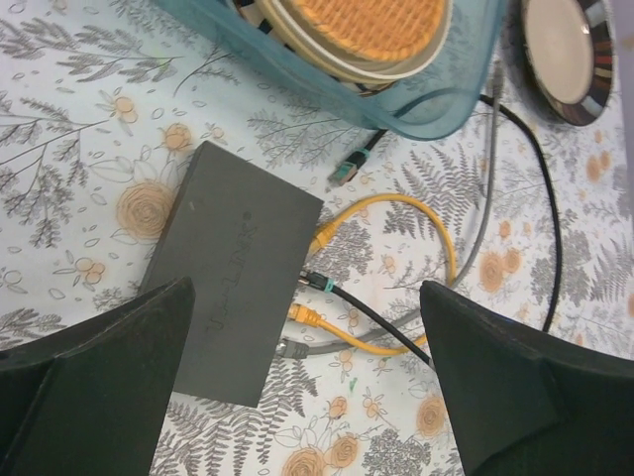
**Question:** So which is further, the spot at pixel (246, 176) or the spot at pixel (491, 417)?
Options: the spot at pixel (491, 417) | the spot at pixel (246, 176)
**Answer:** the spot at pixel (246, 176)

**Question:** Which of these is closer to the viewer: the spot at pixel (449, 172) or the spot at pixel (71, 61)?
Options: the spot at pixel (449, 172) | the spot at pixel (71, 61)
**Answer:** the spot at pixel (71, 61)

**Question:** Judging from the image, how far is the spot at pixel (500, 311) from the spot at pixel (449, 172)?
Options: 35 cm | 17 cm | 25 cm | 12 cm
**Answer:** 17 cm

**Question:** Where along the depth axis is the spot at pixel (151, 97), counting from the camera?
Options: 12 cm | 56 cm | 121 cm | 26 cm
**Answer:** 26 cm

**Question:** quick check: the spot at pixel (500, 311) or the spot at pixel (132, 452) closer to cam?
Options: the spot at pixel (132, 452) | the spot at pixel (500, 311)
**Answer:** the spot at pixel (132, 452)

